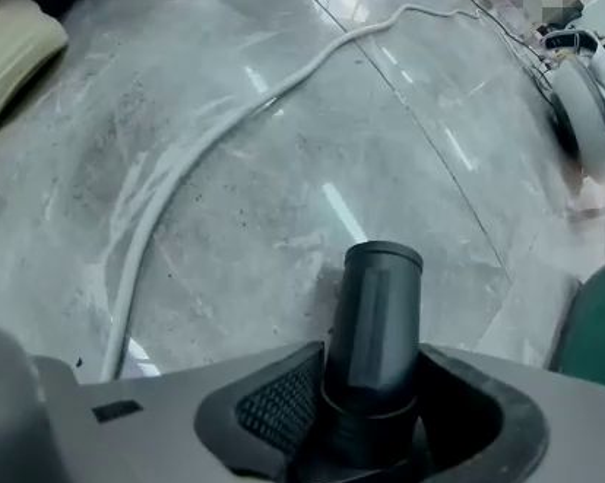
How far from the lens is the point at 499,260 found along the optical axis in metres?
0.149

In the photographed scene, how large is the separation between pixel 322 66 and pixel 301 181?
0.352ft

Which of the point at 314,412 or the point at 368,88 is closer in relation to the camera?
the point at 314,412

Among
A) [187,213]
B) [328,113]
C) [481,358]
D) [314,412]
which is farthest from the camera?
[328,113]

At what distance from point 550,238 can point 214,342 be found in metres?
0.380

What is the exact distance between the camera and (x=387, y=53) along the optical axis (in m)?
0.171

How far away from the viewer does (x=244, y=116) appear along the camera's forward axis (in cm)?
12.8

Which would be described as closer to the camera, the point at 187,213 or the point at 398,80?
the point at 187,213

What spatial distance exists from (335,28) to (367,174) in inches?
6.54

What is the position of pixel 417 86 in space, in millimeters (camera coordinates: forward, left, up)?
(168, -104, 155)

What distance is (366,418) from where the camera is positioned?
0.078 metres

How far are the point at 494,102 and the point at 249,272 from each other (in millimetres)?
374

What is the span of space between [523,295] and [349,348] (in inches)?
8.15

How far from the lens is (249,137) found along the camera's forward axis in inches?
5.11

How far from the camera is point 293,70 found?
0.145 metres

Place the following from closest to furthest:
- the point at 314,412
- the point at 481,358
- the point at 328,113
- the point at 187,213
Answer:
1. the point at 481,358
2. the point at 314,412
3. the point at 187,213
4. the point at 328,113

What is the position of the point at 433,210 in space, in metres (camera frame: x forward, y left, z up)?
(0.144, -0.096, 0.023)

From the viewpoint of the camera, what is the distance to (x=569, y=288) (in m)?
0.172

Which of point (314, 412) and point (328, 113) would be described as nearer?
point (314, 412)

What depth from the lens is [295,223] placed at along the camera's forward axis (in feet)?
0.413

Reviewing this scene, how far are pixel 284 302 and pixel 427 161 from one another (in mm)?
150

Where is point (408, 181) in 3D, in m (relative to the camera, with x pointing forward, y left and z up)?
(0.144, -0.075, 0.044)

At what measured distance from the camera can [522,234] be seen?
0.534 ft
